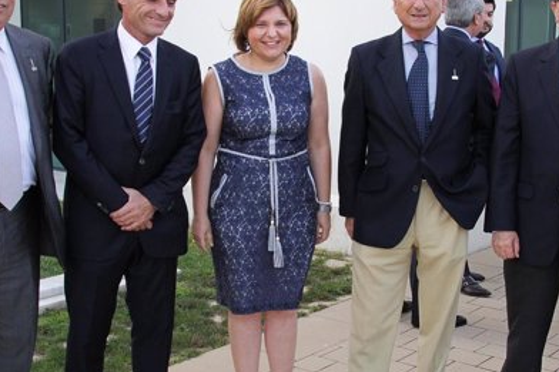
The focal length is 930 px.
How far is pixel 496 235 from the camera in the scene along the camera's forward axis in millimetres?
3960

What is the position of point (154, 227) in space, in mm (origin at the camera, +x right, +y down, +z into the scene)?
(-514, 172, 3865)

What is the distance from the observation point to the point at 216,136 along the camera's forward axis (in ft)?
13.3

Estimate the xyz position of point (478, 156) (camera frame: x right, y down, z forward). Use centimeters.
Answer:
(88, -13, 409)

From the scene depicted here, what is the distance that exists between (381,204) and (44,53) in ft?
5.04

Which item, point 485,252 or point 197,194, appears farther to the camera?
point 485,252

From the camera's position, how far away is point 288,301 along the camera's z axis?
165 inches

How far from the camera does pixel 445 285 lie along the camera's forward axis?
4.08 metres

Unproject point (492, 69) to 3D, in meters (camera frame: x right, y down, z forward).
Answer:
(1.32, -0.72, 5.74)

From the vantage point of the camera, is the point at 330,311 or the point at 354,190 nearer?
the point at 354,190

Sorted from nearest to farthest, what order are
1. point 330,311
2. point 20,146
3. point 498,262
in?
1. point 20,146
2. point 330,311
3. point 498,262

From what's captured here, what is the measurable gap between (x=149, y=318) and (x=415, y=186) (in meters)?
1.27

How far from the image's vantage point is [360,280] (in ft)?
13.7

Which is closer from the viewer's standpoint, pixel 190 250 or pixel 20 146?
pixel 20 146

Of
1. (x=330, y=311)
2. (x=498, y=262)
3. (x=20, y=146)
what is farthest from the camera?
(x=498, y=262)

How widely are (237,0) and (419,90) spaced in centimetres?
479

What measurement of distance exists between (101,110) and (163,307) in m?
0.88

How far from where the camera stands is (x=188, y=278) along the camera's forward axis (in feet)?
23.1

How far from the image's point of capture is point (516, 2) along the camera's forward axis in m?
10.9

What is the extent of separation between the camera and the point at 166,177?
387 cm

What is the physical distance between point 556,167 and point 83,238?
77.5 inches

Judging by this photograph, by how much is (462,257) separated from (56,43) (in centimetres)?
886

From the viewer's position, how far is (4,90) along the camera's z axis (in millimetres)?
3623
